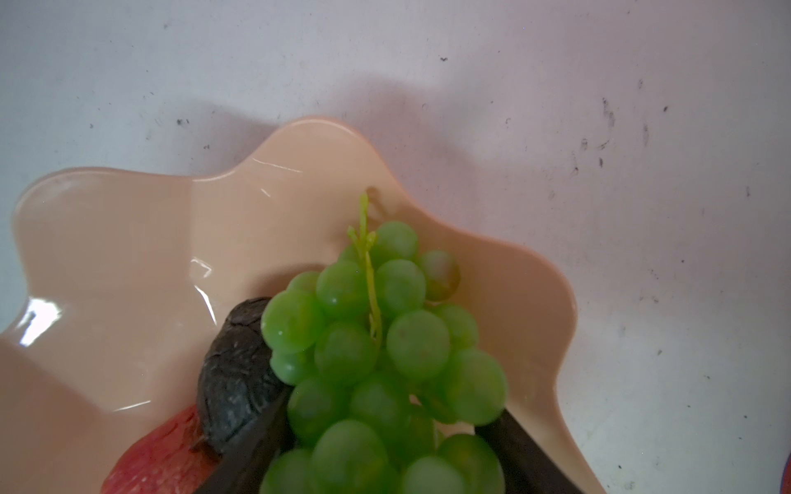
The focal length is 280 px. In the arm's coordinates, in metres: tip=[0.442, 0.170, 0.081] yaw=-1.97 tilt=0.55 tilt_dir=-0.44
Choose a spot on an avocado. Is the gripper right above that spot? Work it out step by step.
Avocado: pixel (235, 375)
Going straight down, the gripper lands at: (376, 346)
Gap right in the image ≈ -0.057 m
Gap up in the image ≈ 0.003 m
Image right, in the arm's axes = (cos(yaw), sin(yaw)) = (cos(-1.97), sin(-1.97)) = (-0.389, -0.921)
Image up, in the arm's axes = (-sin(yaw), cos(yaw)) = (0.921, -0.389)
Move = gap right × image right + gap up × image up = -0.057 × (-0.389, -0.921) + 0.003 × (0.921, -0.389) = (0.025, 0.051) m
Target = tip + move = (0.442, 0.170) + (0.025, 0.051) = (0.467, 0.221) m
Length of the move = √(0.025² + 0.051²) = 0.057 m
Lined up (within 0.02 m)? 0.057 ≥ 0.02, so no
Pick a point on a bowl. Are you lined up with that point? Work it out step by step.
Bowl: pixel (128, 256)
Going straight down, the gripper lands at: (376, 346)
Gap right in the image ≈ -0.108 m
Gap up in the image ≈ 0.049 m
Image right, in the arm's axes = (cos(yaw), sin(yaw)) = (cos(-1.97), sin(-1.97)) = (-0.389, -0.921)
Image up, in the arm's axes = (-sin(yaw), cos(yaw)) = (0.921, -0.389)
Move = gap right × image right + gap up × image up = -0.108 × (-0.389, -0.921) + 0.049 × (0.921, -0.389) = (0.087, 0.080) m
Target = tip + move = (0.442, 0.170) + (0.087, 0.080) = (0.529, 0.250) m
Length of the move = √(0.087² + 0.080²) = 0.118 m
Lined up (within 0.02 m)? 0.118 ≥ 0.02, so no
